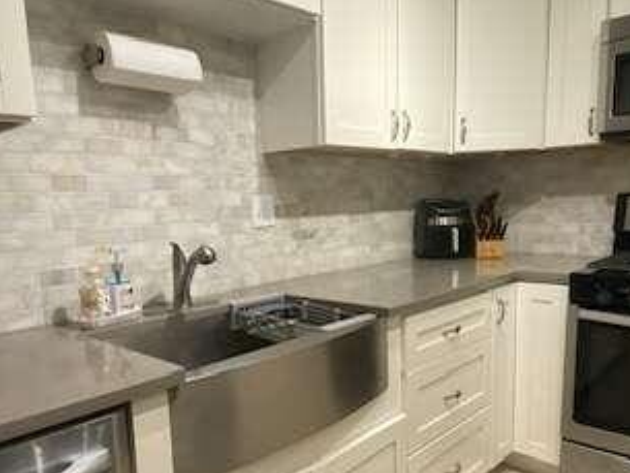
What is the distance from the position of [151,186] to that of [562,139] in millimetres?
1732

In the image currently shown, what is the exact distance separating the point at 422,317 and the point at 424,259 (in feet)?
3.27

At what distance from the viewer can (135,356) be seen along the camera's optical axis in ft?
3.75

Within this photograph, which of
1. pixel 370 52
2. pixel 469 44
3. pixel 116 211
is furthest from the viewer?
pixel 469 44

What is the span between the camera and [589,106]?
2.37 metres

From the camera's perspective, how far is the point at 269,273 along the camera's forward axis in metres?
2.10

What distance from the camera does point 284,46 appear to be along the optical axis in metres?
1.98

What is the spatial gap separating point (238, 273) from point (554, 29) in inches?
67.1

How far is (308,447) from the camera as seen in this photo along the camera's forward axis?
1327 millimetres

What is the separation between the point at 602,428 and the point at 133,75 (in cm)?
205

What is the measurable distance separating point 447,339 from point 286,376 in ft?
2.73

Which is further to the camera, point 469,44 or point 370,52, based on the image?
point 469,44

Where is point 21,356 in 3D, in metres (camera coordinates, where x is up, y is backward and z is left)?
(-0.27, -1.18, 0.66)

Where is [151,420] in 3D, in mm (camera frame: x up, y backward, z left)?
(-356, -1005, 315)

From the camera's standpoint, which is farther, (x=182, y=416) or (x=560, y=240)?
(x=560, y=240)

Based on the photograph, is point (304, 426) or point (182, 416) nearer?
point (182, 416)

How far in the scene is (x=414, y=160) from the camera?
2.86m

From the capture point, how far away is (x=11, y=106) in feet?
3.61

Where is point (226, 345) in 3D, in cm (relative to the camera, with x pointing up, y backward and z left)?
(-36, -172, 29)

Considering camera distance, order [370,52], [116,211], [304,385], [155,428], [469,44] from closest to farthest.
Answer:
[155,428], [304,385], [116,211], [370,52], [469,44]

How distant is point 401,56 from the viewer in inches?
87.4

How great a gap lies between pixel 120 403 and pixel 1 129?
0.78 meters

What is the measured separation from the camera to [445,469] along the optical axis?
191 cm
